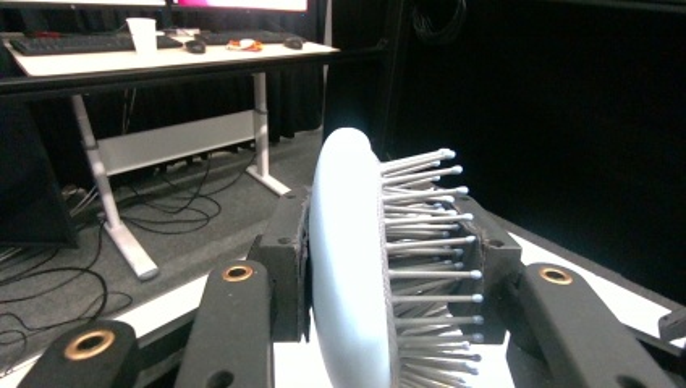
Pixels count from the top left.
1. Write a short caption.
A robotic gripper holds up a hairbrush in a room with a computer desk.
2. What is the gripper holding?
It is holding a pale blue hairbrush.
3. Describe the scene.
A pale blue hairbrush with ball-tipped bristles is held between black gripper jaws in the foreground. Behind it is a desk with keyboards, mice, a white cup and the lower parts of screens. Black cables lie across the grey floor, and the surroundings are dark.
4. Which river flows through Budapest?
The Danube
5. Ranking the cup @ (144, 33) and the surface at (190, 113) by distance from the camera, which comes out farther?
The surface at (190, 113) is further.
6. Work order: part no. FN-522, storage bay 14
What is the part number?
The part number is FN-522.
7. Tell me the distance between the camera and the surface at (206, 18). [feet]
4.8 ft, roughly.
